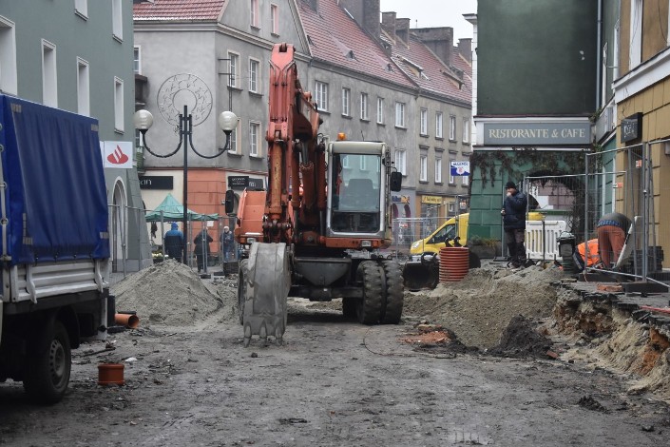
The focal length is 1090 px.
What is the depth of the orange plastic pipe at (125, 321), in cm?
1186.7
